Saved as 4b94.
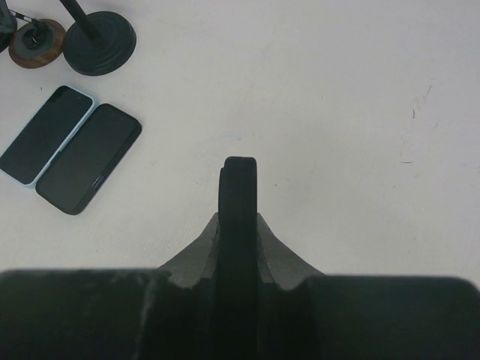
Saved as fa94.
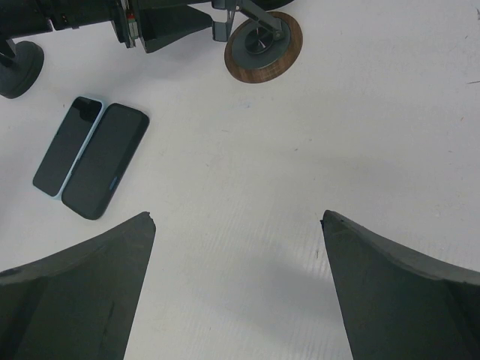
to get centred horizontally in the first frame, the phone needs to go right.
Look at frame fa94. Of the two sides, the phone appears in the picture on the left.
